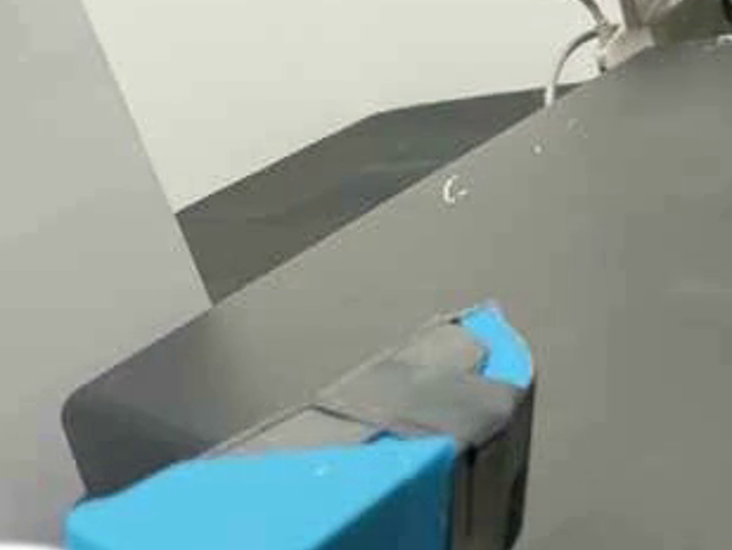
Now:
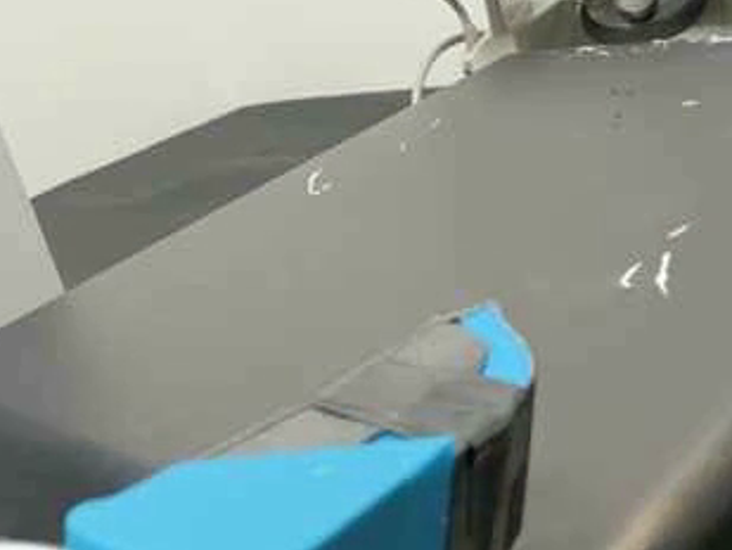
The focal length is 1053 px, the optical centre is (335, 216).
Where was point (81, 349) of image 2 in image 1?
[229, 361]
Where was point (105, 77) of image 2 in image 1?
[239, 92]
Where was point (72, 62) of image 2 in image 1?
[208, 80]
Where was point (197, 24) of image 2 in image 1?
[326, 35]
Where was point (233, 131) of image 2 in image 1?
[365, 139]
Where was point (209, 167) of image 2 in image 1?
[343, 175]
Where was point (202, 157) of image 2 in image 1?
[336, 166]
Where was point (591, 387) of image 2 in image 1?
out of view
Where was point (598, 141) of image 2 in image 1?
out of view
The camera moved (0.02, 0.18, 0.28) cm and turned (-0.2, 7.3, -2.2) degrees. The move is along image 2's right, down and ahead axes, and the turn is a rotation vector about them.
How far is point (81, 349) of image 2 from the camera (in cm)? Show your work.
In image 1: (229, 361)
Lens distortion: small
Corrected for the turn = (229, 361) rotated by (0.2, -7.3, 2.2) degrees = (85, 353)
Parallax in x = 85 - 81 = 4 px, too small to triangulate
Depth by eye ≈ 30.0 cm
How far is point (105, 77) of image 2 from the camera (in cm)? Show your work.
In image 1: (239, 92)
Lens distortion: small
Corrected for the turn = (239, 92) rotated by (0.2, -7.3, 2.2) degrees = (106, 79)
Parallax in y = 79 - 77 = 2 px, too small to triangulate
Depth by eye ≈ 108.1 cm
